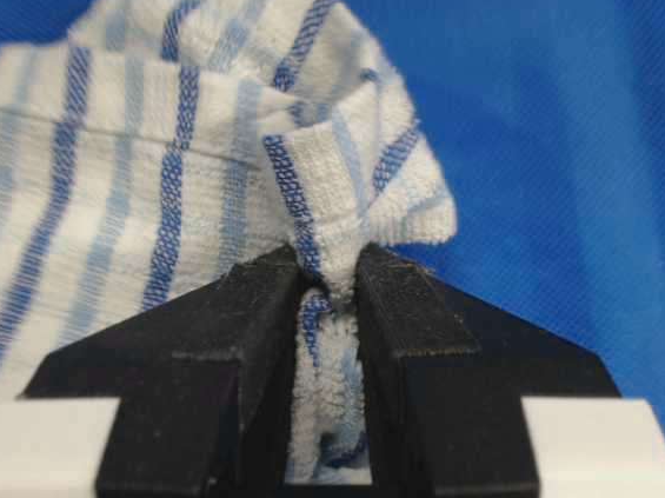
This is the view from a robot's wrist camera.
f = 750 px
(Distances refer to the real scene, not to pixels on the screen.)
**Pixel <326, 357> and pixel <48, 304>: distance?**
0.068 m

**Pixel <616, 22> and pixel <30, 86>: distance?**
0.136 m

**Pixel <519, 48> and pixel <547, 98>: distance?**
0.013 m

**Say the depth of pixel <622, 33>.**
0.170 m

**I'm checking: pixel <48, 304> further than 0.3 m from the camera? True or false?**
false

